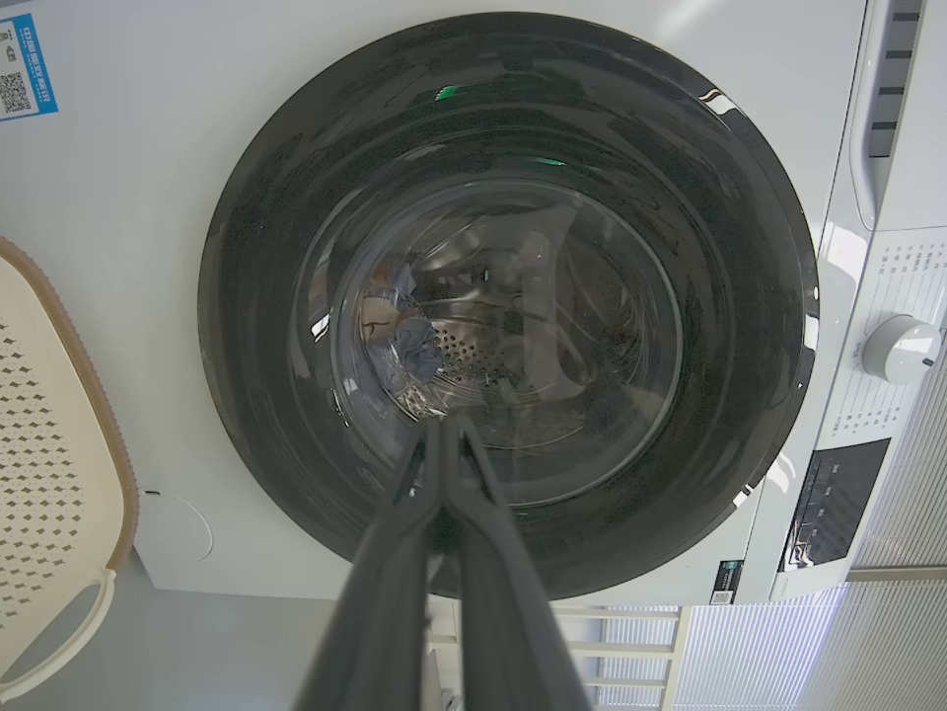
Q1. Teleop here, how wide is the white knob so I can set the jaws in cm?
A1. 4.9 centimeters.

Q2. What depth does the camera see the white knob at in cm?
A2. 33.8 centimeters.

